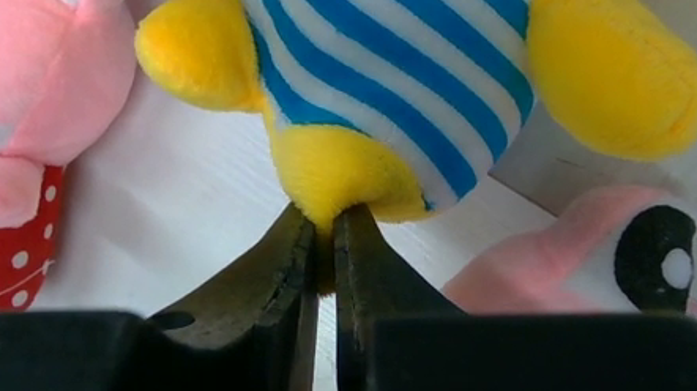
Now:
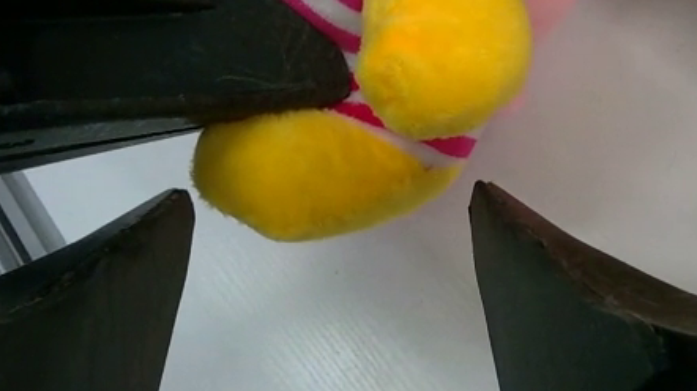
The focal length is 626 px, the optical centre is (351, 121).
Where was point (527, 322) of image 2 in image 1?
on the gripper
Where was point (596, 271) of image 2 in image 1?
on the gripper
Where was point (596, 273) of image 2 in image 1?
on the gripper
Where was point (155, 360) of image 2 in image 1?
on the gripper
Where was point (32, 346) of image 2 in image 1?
on the gripper
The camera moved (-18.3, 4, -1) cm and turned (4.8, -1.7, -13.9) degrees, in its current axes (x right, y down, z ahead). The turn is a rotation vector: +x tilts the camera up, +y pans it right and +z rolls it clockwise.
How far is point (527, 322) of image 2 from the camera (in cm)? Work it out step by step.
Same point in image 1: it moves with the camera, so can't triangulate
Estimated depth ≈ 9.9 cm
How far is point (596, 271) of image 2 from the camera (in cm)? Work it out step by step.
Same point in image 1: it moves with the camera, so can't triangulate
Estimated depth ≈ 9.0 cm
